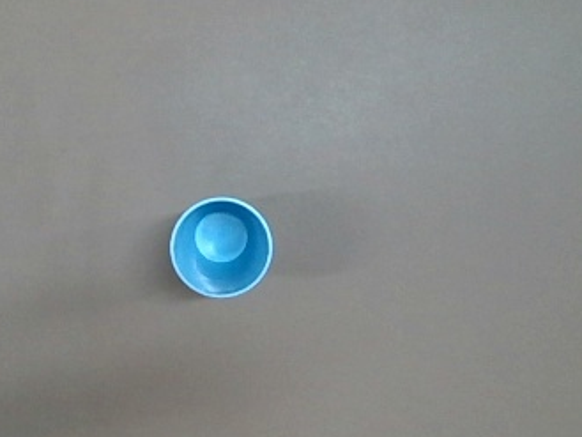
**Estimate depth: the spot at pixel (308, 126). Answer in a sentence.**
That's 0.628 metres.

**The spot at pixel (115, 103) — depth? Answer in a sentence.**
I'd estimate 0.612 metres.

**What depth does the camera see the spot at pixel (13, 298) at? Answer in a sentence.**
The depth is 0.611 metres.

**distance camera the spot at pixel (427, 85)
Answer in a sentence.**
It's about 0.632 metres away.

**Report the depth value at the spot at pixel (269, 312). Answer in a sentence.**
I'd estimate 0.631 metres.

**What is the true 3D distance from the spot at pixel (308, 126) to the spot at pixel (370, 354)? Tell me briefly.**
Somewhere around 0.217 metres.

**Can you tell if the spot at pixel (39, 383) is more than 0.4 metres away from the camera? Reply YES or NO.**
YES.

